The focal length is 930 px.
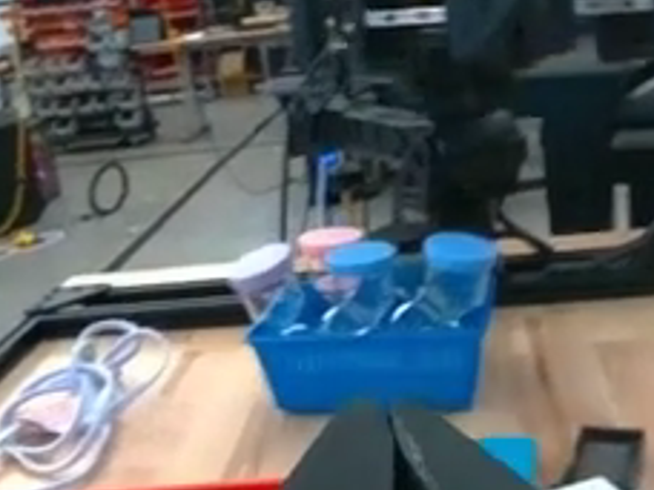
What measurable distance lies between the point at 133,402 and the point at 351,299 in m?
0.178

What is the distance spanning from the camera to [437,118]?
0.698 meters

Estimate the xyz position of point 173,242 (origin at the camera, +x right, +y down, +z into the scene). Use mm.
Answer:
(-613, -9, 3711)

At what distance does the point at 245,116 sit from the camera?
520.3 cm

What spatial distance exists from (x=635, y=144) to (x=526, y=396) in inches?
20.15

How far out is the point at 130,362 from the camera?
2.289 feet

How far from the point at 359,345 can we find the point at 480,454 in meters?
0.487

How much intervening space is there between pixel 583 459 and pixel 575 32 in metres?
0.249

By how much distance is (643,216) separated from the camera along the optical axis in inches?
40.91

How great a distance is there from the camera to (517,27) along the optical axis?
0.532 meters

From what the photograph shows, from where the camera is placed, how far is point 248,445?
56.8 cm

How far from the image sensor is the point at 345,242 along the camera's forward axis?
603 millimetres

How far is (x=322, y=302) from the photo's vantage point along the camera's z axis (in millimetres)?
596

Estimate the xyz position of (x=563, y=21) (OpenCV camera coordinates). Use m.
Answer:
(0.137, -0.129, 0.543)

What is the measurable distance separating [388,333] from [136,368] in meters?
0.222

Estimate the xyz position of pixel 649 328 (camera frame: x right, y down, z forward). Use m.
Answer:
(0.231, 0.060, 0.668)

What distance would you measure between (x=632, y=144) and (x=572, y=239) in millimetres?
213

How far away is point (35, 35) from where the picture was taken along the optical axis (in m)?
5.039
